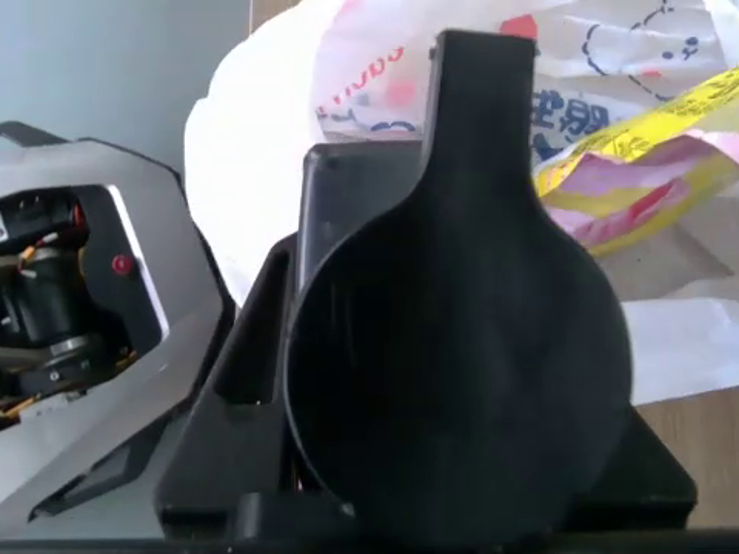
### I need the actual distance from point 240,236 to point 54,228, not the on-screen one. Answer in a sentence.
They're about 71.8 cm apart.

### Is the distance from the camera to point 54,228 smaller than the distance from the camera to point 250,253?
No.

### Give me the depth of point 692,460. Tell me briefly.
Around 27.9 cm.

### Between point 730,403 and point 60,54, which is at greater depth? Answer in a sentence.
That would be point 60,54.

